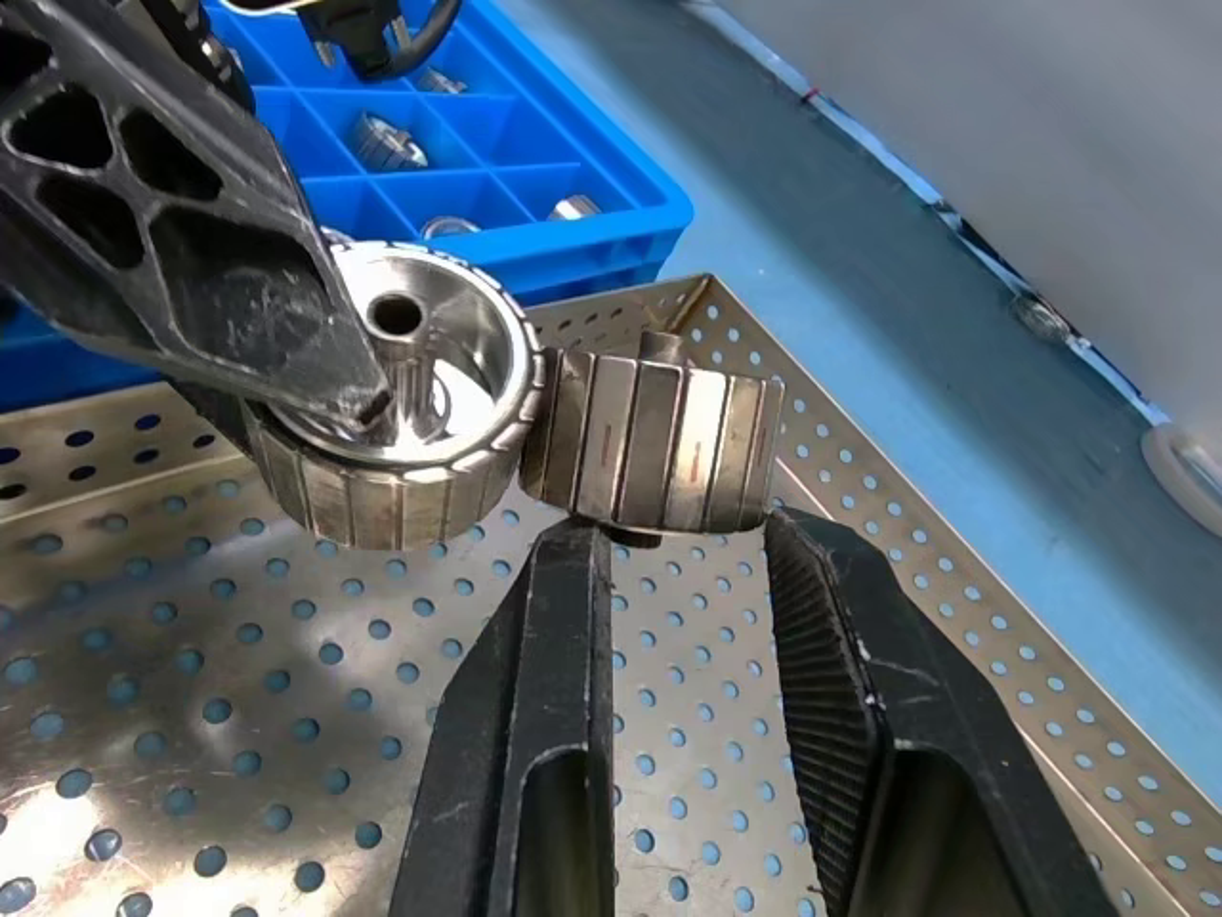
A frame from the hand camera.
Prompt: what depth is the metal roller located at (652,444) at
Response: 3.8 in

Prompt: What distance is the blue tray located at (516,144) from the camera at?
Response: 14.2 in

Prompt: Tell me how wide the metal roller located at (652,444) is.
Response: 1.3 in

